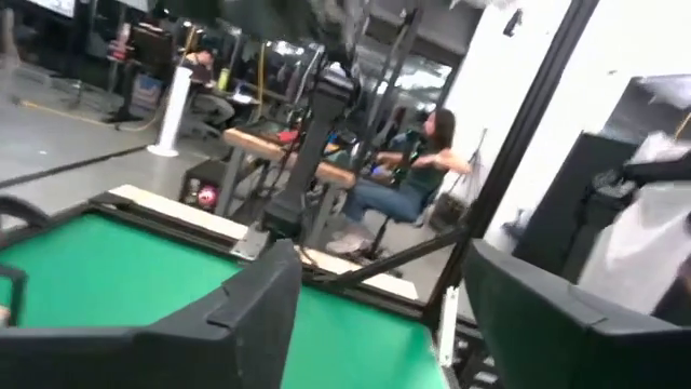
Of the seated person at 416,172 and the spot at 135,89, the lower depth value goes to the seated person at 416,172.
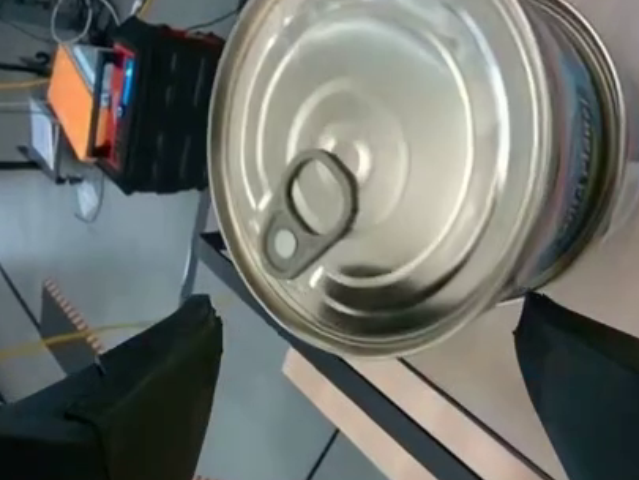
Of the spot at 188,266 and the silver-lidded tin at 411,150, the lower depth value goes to the silver-lidded tin at 411,150.
